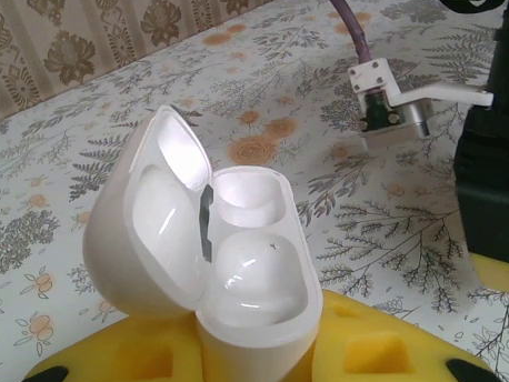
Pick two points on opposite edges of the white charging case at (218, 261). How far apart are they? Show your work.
True size ≈ 4.6 cm
Endpoints: (117, 161), (310, 352)
Apparent size = √((310 − 117)² + (352 − 161)²) = 272 px
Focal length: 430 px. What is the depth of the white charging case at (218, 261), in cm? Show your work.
Depth = focal length × true size / apparent size = 430 × 4.6 / 272 = 7.3 cm
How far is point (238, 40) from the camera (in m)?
0.596
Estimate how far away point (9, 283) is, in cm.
30.7
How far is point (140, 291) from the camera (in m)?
0.062
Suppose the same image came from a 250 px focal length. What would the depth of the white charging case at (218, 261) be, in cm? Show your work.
Depth = focal length × true size / apparent size = 250 × 4.6 / 272 = 4.2 cm
